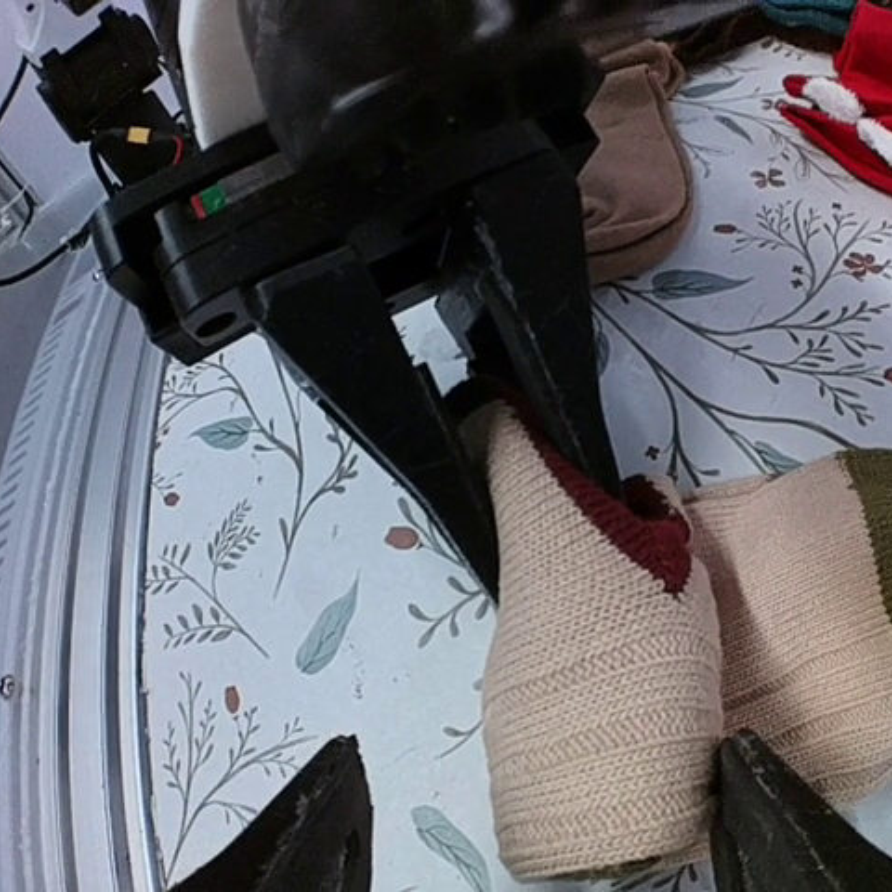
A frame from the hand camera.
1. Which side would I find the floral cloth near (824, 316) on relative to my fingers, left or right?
Right
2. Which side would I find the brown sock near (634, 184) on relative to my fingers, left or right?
Right
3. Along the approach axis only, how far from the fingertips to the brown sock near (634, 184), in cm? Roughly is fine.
Roughly 17 centimeters
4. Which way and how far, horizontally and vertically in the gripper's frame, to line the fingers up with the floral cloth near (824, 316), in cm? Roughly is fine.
9 centimeters to the right, 5 centimeters up
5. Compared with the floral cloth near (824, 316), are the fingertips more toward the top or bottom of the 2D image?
Bottom
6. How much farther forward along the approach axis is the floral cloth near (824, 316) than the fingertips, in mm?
Roughly 111 millimeters
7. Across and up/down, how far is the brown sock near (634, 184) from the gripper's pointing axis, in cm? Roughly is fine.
4 centimeters to the right, 8 centimeters up
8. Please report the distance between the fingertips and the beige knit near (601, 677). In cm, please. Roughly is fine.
Roughly 2 centimeters
